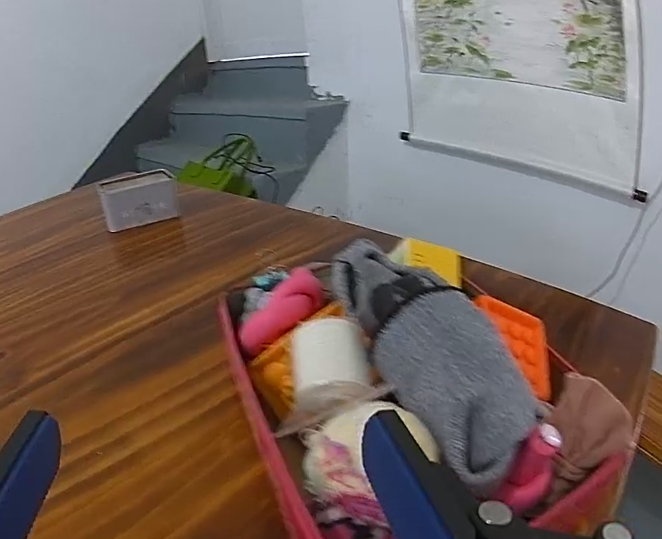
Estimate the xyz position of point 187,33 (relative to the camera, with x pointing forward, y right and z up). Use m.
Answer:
(2.038, -0.637, 1.163)

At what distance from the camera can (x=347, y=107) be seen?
163.4 cm

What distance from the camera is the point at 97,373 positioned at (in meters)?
0.337

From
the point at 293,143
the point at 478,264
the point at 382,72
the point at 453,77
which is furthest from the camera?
the point at 293,143

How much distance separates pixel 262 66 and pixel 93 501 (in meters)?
1.961

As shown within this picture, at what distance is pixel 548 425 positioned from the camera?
190 millimetres

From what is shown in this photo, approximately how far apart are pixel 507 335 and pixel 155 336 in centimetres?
28.6

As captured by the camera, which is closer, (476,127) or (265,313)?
(265,313)

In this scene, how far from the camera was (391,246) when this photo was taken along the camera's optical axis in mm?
545

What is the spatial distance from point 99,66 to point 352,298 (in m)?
2.020

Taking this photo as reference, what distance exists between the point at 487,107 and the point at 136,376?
1.222m

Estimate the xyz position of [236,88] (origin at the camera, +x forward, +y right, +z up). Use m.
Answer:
(2.078, -0.406, 0.849)

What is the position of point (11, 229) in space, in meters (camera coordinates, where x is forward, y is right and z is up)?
(0.665, -0.529, 0.075)

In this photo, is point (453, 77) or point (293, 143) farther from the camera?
point (293, 143)

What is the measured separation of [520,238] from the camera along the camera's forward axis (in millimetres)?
1316

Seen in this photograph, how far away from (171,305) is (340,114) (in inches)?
53.13

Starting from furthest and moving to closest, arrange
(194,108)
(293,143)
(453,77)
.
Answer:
(194,108)
(293,143)
(453,77)

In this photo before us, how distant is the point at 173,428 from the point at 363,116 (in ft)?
4.816

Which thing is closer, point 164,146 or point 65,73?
point 65,73

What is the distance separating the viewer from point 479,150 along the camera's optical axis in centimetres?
131.9

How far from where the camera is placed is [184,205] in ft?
2.302

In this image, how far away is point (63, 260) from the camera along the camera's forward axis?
53.7 centimetres

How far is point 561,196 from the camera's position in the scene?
117.8cm
